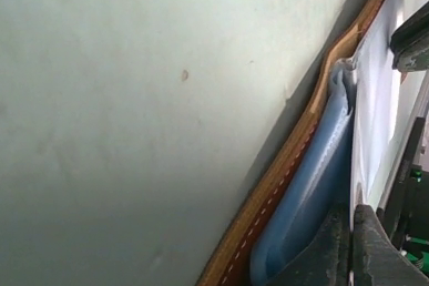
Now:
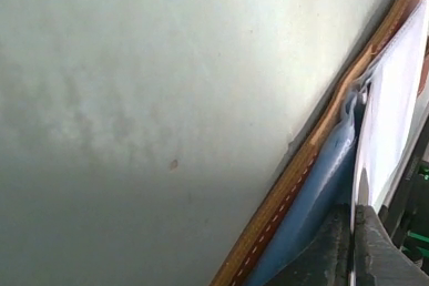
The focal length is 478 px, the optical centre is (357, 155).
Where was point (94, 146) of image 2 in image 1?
[116, 28]
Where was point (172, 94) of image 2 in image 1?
[181, 2]
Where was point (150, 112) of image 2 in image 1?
[163, 12]
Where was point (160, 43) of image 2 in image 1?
out of view
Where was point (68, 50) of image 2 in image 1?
out of view
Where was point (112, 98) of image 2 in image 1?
out of view
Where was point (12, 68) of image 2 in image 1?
out of view
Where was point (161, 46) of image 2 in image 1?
out of view
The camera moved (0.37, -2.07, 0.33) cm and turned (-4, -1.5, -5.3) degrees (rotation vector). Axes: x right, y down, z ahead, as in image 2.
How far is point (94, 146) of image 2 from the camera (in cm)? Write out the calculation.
Match in image 1: (116, 28)
Lens distortion: small
Without the rotation = (116, 28) rotated by (4, 1.5, 5.3) degrees = (141, -28)
Shift in y = -28 - 146 = -174 px
Pixels from centre = -28 - 155 = -183 px
Depth = (focal length * move down - pixels from centre * move ahead) / shift = (478 * (-2.07) - (-183) * 0.33) / (-174) = (-989.46 - (-60.39)) / (-174) = -929.07 / (-174) = 5.3 cm
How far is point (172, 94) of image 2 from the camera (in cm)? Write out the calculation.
Match in image 1: (181, 2)
Lens distortion: small
Without the rotation = (181, 2) rotated by (4, 1.5, 5.3) degrees = (207, -50)
Shift in y = -50 - 94 = -144 px
Pixels from centre = -50 - 155 = -205 px
Depth = (focal length * move down - pixels from centre * move ahead) / shift = (478 * (-2.07) - (-205) * 0.33) / (-144) = (-989.46 - (-67.65)) / (-144) = -921.81 / (-144) = 6.4 cm
